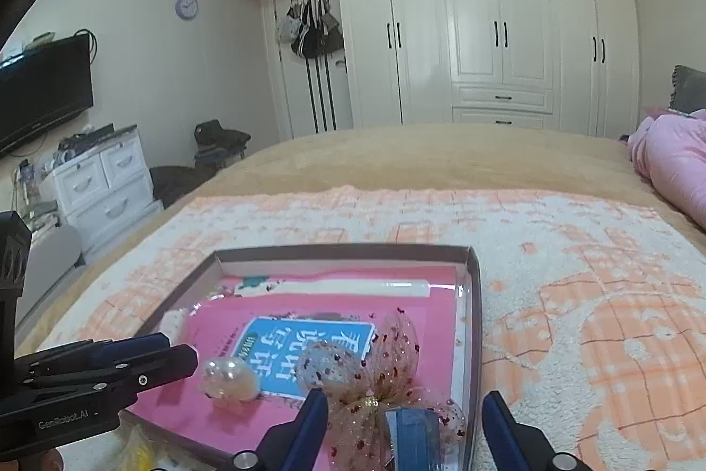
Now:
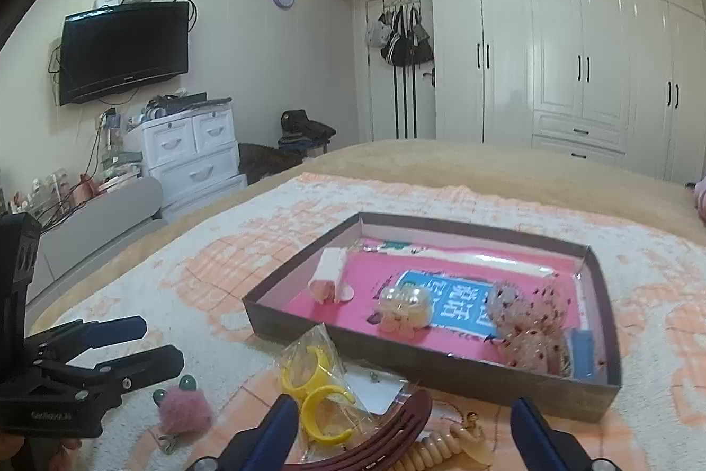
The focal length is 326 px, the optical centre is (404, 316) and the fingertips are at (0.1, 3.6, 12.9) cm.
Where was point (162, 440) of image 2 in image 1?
out of view
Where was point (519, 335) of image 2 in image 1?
[341, 411]
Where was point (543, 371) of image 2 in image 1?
[359, 470]
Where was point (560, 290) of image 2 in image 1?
[407, 332]
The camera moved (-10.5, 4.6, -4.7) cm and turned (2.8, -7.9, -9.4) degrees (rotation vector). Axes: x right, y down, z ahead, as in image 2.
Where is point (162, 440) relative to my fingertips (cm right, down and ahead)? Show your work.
Match in image 1: out of view, so can't triangulate
Depth by eye ≈ 17.1 cm
Right of the camera ≈ -17.2 cm
Down from the camera ≈ 8.8 cm
Offset = (right, down, depth) − fingertips = (-17.2, 8.8, 17.1) − (0.1, 3.6, 12.9) = (-17.3, 5.2, 4.2) cm
Would the fingertips close on that exact spot? no
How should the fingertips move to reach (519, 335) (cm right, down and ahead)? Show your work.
Match in image 1: (341, 411)
Lens distortion: small
Without the rotation = (341, 411) rotated by (-2.8, 7.9, 9.4) degrees = (370, 418)
Disparity in x = 370 − 519 = -149 px
Pixels from centre = 370 − 404 = -34 px
Depth = (focal length × move right − pixels from centre × move ahead) ÷ disparity = (326 × (-10.5) − (-34) × (-4.7)) ÷ (-149) = (-3423 − 159.8) ÷ (-149) = -3582.8 ÷ (-149) = 24.0 cm
Right of the camera ≈ 8.8 cm
Down from the camera ≈ 1.4 cm
Offset = (right, down, depth) − fingertips = (8.8, 1.4, 24.0) − (0.1, 3.6, 12.9) = (8.7, -2.2, 11.1) cm
Would the fingertips close on that exact spot? no
